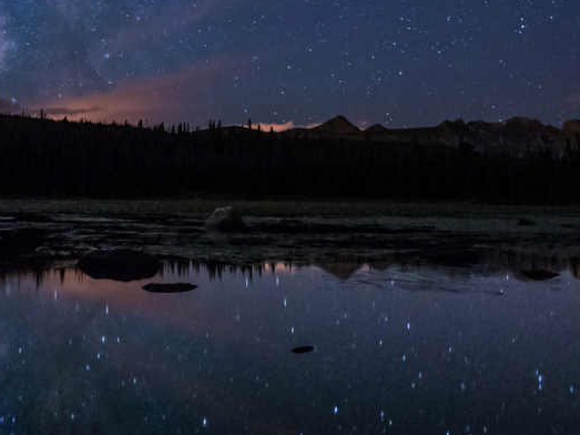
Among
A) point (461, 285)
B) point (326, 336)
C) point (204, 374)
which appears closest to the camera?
point (204, 374)

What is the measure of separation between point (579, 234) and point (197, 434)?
157ft

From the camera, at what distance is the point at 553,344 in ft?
55.4

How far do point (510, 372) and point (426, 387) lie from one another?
2173 mm

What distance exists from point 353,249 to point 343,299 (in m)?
15.9

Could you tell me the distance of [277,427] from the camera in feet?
34.1

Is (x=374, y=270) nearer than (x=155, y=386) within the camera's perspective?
No

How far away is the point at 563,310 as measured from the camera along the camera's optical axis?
69.6ft

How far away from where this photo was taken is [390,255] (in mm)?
34531

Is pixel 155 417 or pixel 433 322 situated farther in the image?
pixel 433 322

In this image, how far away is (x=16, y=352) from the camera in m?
13.3

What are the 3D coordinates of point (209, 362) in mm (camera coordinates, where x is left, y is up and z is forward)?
(1636, -2663, 13683)

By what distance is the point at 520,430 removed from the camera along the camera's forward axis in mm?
11221

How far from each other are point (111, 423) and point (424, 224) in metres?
54.9

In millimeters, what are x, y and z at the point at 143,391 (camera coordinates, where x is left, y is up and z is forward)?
(2437, -2771, 11618)

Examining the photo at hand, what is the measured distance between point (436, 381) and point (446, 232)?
4078 centimetres

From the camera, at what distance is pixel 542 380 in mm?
14032

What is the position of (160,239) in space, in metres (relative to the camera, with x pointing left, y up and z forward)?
(7.71, -1.27, 40.93)

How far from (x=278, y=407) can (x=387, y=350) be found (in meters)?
4.59

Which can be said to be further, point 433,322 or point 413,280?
point 413,280

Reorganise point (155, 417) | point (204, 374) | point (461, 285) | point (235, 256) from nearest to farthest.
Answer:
point (155, 417), point (204, 374), point (461, 285), point (235, 256)

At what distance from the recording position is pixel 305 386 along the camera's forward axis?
12.6 m

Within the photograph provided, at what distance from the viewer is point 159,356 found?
13877 millimetres
